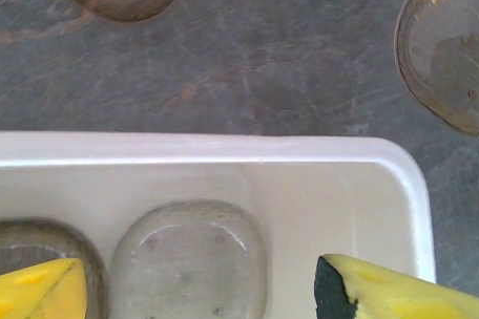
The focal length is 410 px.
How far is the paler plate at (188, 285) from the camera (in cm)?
37.3
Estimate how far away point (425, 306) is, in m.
0.070
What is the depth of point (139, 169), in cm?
35.9
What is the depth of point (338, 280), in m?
0.079
